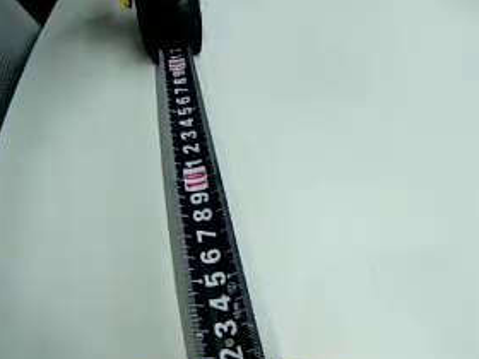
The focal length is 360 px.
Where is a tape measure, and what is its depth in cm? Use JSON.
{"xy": [212, 296], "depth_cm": 13.6}
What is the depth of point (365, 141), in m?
0.188
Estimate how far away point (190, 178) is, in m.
0.169
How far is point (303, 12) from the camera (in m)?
0.280
